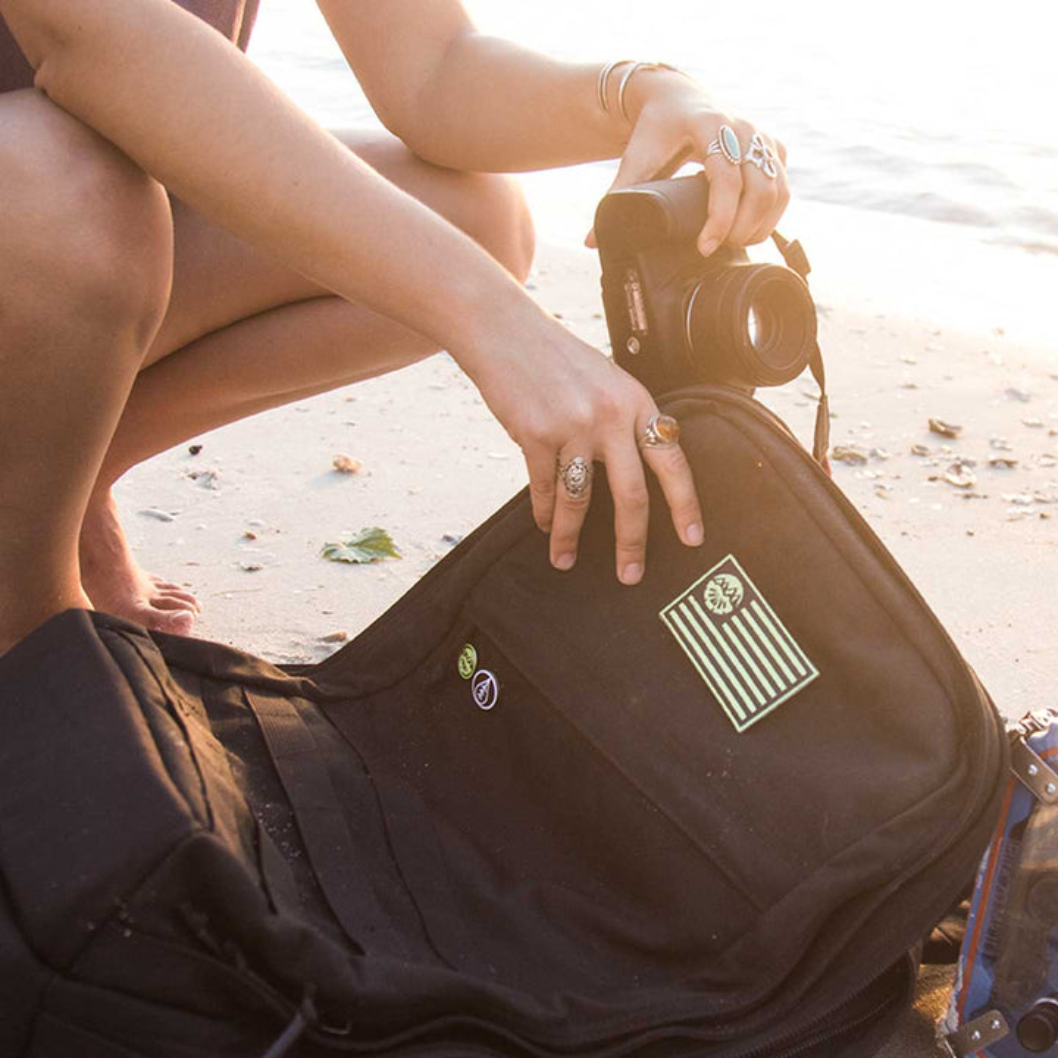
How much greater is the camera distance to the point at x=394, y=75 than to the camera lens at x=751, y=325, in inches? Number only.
10.9
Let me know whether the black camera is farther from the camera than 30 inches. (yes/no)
yes
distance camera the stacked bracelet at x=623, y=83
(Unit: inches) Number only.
49.7
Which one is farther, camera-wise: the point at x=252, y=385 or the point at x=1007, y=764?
point at x=252, y=385
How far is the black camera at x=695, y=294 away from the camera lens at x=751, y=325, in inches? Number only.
1.4
